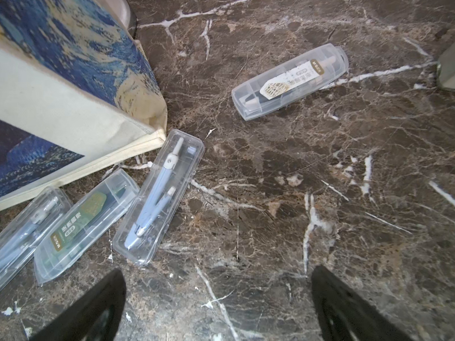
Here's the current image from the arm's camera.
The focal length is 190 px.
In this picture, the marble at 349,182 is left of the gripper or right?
right

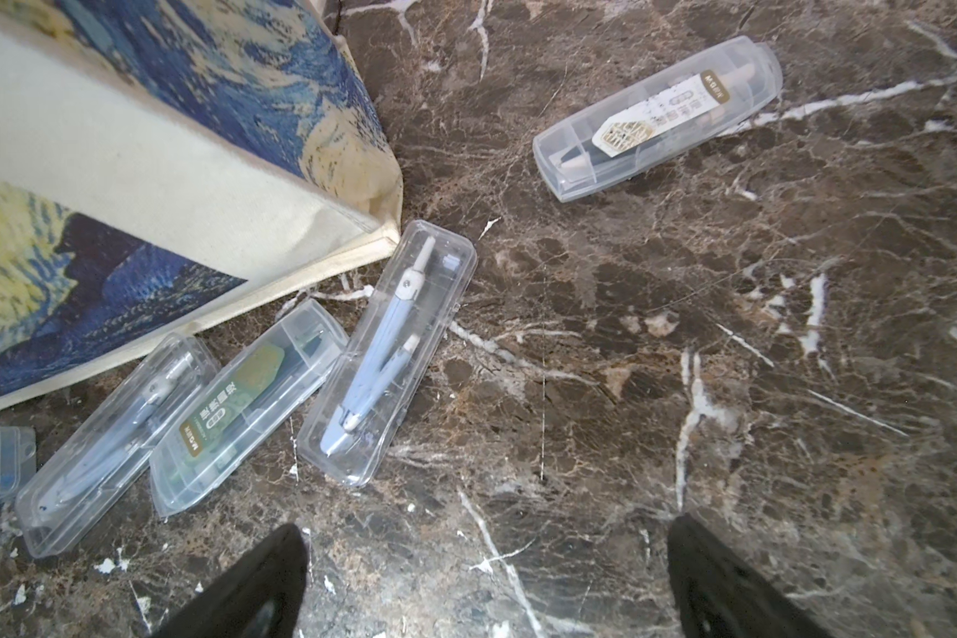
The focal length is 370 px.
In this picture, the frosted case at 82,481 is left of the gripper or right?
left

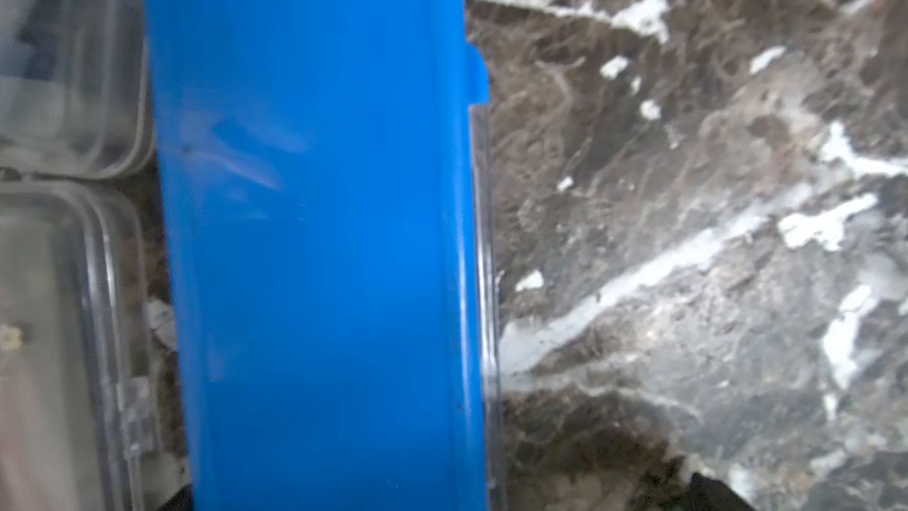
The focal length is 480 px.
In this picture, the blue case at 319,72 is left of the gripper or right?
left

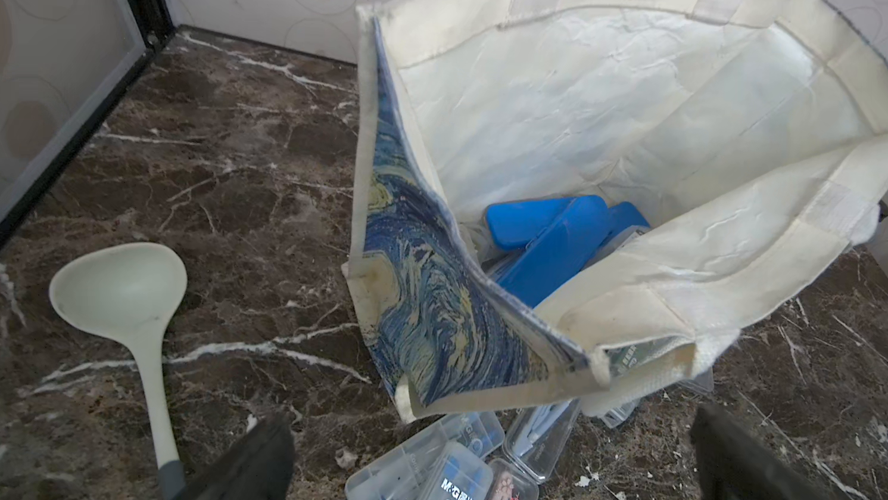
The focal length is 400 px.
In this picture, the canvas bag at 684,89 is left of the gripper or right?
right

